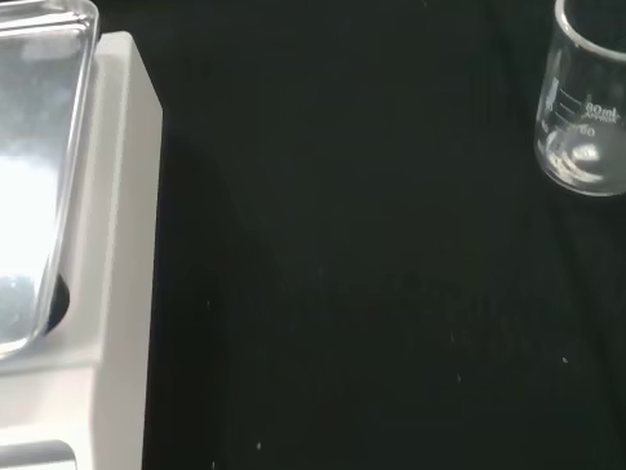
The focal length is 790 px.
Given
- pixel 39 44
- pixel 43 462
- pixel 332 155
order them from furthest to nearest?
pixel 332 155, pixel 39 44, pixel 43 462

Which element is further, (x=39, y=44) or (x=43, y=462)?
(x=39, y=44)

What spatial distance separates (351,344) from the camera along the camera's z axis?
301mm

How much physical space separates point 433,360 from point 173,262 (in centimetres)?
11.4

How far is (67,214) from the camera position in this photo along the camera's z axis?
0.26 meters

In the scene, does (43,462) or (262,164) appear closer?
(43,462)

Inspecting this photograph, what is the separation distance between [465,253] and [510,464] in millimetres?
85

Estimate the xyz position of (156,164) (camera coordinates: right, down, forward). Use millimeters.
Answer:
(-68, -31, 344)

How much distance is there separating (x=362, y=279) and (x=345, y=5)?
16.8 centimetres

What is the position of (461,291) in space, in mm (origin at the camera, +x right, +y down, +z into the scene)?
(58, 22, 309)

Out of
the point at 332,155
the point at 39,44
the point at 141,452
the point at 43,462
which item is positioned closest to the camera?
the point at 43,462

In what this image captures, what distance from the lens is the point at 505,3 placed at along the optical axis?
1.315 ft

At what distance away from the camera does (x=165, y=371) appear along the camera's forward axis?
30.1 centimetres

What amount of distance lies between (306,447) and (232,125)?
0.524 ft

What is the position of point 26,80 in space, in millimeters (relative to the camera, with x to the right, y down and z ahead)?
(-107, -58, 294)

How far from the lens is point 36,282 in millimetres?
243

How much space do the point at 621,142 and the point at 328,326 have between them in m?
0.13

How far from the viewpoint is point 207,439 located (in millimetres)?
285

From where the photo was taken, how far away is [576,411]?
0.28m

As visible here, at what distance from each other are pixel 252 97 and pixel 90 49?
0.10 meters

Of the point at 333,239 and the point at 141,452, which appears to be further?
the point at 333,239

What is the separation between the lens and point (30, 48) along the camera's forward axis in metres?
0.30

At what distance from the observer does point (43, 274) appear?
0.24 meters
